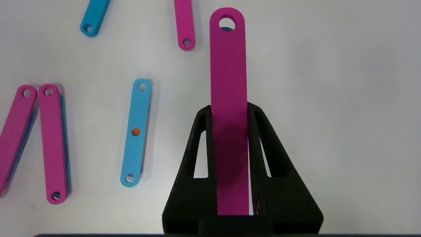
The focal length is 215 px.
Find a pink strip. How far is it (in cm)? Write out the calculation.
Position in the image: (228, 66)
Edges: (212, 111), (246, 111)
Size in the image = 246 − 212 = 34 px
Actual size ≈ 2.0 cm
Distance from the camera = focal length × actual size / size in the image = 215 × 2.0 / 34 = 12.6 cm
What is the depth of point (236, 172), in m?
0.125
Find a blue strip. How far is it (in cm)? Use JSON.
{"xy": [136, 132], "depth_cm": 24.0}
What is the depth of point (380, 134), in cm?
27.1
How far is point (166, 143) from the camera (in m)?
0.250
